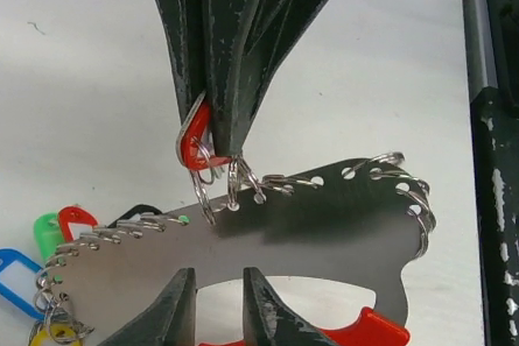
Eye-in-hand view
If y increases upward from the bottom of the image, is the y of the yellow tag at (x=61, y=330) minus the y of the green tag at (x=48, y=235) negative or positive? Answer: negative
Sweeping sideways from the photo's centre, which direction gets you to the edge without ever passing the green tag at (x=48, y=235), left or right? Answer: right
To get the red-tagged key at (x=76, y=221) centred in the shot as soon as possible, should the camera turn right or left? Answer: left
Would shifting the gripper to the left, as the camera sees it, shrink its sideways misalignment with the green tag at (x=48, y=235)? Answer: yes
